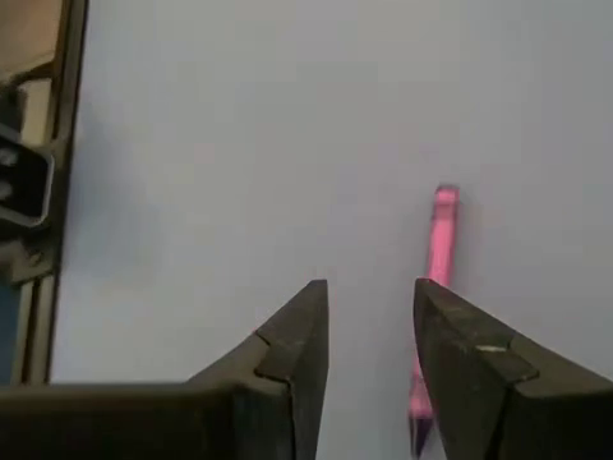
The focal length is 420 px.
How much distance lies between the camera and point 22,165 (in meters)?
0.210

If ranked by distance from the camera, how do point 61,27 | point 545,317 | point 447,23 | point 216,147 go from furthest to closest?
point 61,27 > point 216,147 > point 447,23 > point 545,317

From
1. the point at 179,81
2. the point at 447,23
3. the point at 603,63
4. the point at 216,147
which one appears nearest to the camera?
the point at 603,63

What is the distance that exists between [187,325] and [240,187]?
0.064m

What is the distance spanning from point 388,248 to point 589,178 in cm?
7.5

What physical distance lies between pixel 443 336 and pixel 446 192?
0.075 meters

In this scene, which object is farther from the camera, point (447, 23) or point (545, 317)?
point (447, 23)

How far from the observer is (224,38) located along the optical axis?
0.232m

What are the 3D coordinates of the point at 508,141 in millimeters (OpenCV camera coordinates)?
(78, -34, 154)

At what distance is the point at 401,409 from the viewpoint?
137 mm

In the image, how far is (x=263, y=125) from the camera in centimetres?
20.1

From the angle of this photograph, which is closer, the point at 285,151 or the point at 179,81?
the point at 285,151

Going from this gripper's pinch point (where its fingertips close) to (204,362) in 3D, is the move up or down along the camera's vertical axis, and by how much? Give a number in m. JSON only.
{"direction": "down", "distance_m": 0.034}

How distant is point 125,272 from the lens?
201mm

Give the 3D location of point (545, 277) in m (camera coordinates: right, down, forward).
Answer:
(0.080, 0.016, 0.134)

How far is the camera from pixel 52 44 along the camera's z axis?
28.3 cm

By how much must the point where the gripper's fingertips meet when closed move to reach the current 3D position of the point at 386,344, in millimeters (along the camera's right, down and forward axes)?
(10, 22, 38)

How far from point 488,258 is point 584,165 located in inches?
1.90

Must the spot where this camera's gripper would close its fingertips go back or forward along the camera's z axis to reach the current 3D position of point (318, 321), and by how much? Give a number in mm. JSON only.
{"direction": "back", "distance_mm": 30}

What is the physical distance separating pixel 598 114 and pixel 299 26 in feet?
0.475

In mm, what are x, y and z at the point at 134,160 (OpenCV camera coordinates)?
(-90, -37, 225)

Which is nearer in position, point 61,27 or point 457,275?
point 457,275

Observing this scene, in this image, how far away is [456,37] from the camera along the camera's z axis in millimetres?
178

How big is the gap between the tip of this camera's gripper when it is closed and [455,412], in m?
0.035

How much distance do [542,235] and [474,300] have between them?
33 millimetres

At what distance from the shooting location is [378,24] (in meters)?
0.196

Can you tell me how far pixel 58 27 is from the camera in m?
0.288
